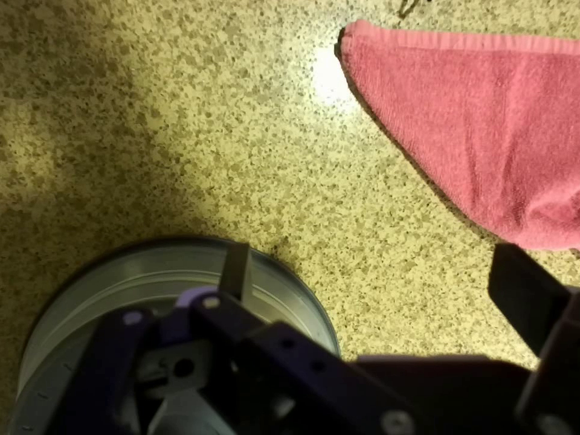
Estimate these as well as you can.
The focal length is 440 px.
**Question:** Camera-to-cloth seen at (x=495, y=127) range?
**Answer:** 35.3 cm.

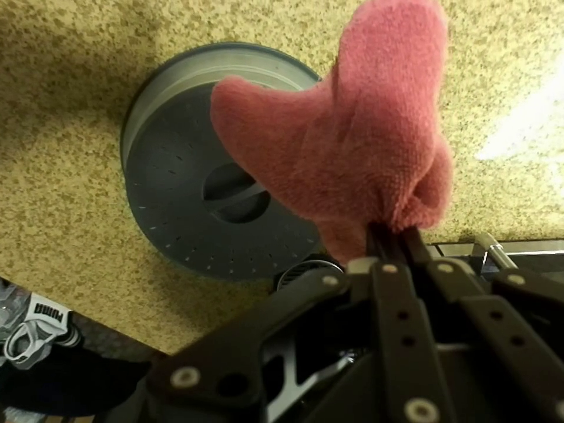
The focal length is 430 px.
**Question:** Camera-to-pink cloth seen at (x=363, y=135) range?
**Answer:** 15.3 cm.

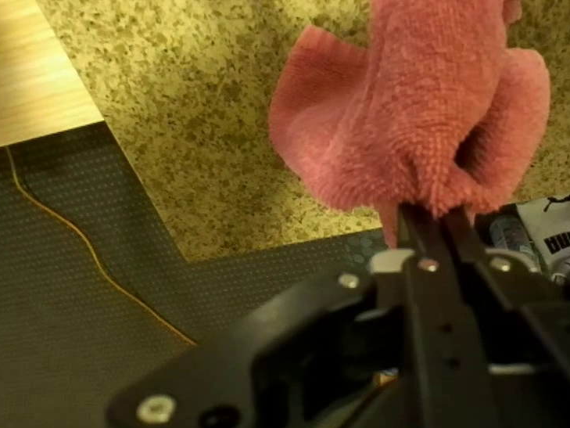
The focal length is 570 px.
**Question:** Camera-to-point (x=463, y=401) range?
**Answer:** 7.8 cm.

